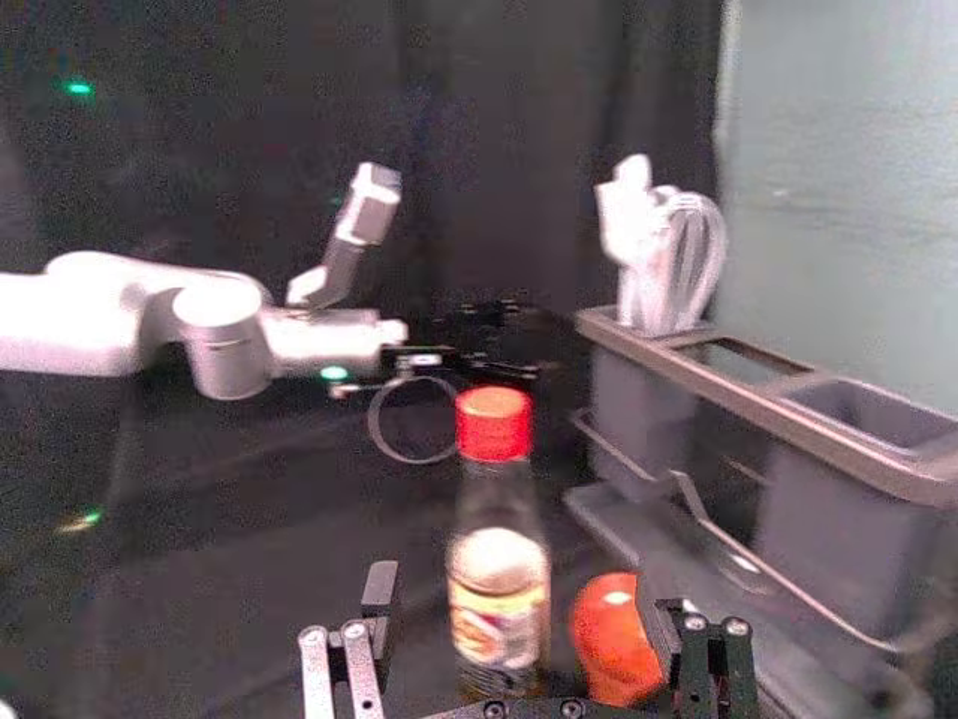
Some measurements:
More than 0.59 in wide: is that true of the red cap at pixel column 494, row 415? Write 1 for yes and 0 for no.

1

Guess how far the red cap at pixel column 494, row 415 is from the lens.

9.6 in

Work out how far the bottle is from the camera's viewpoint.

10.0 in

